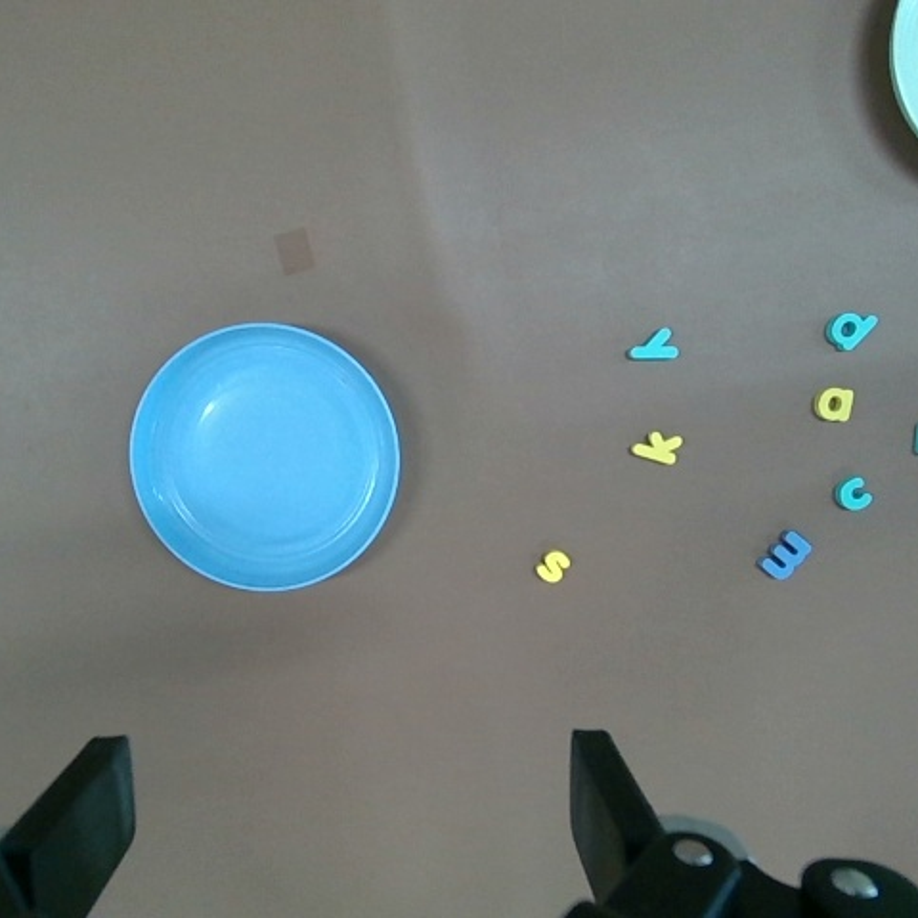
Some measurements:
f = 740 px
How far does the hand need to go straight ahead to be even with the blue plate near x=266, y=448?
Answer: 39.9 centimetres.
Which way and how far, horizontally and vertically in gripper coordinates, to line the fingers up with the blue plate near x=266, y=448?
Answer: Left 9.2 centimetres and up 4.2 centimetres.
